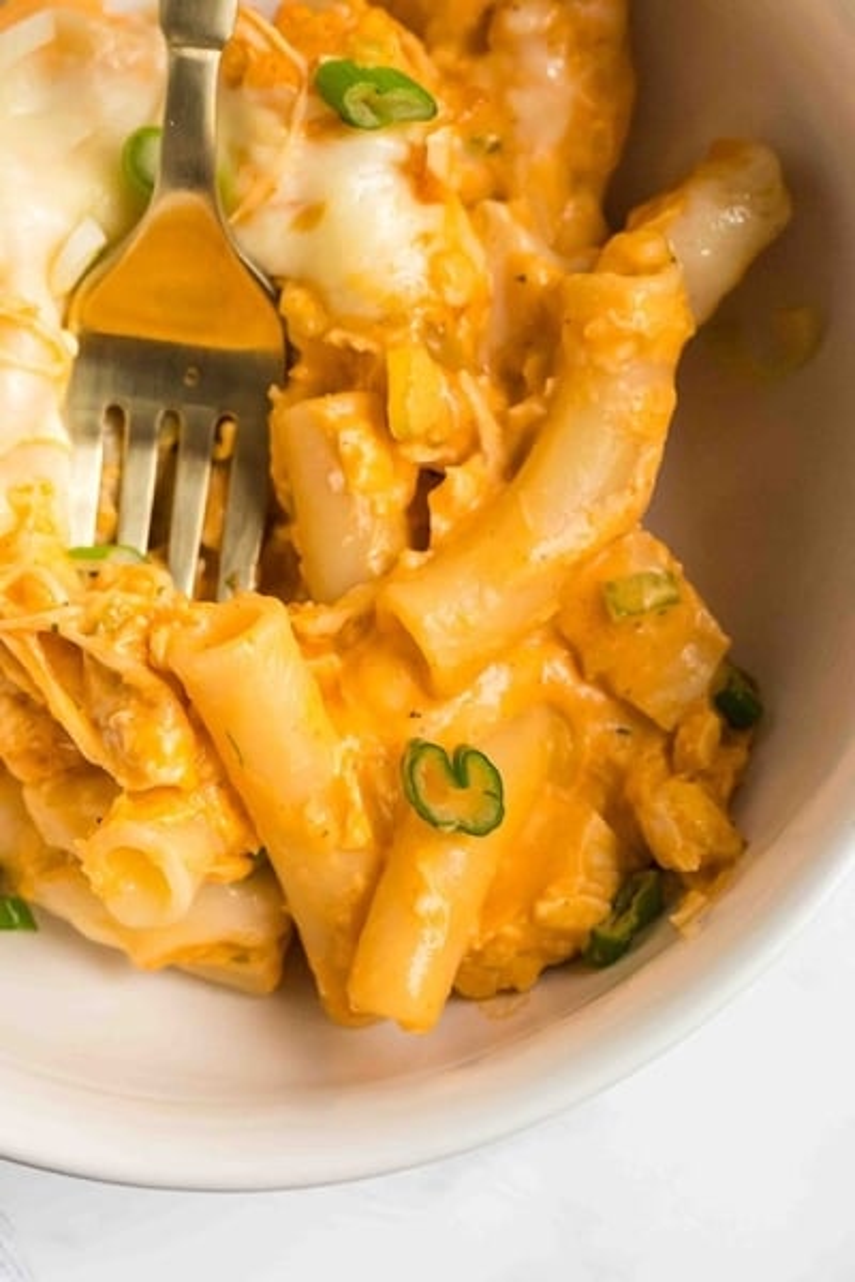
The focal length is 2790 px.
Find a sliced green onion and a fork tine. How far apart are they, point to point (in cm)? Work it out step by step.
Sliced green onion: at (372, 95), depth ~ 30.2 cm
Fork tine: at (244, 503), depth ~ 31.1 cm
Gap in the image plane ~ 4.6 cm
Depth gap = 31.1 - 30.2 = 0.9 cm
Distance = sqrt(gap in the image plane**2 + depth gap**2) = sqrt(4.6**2 + 0.9**2) = 4.7 cm
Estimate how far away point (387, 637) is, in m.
0.29
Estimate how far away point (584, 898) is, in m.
0.29
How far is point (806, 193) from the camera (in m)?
0.30
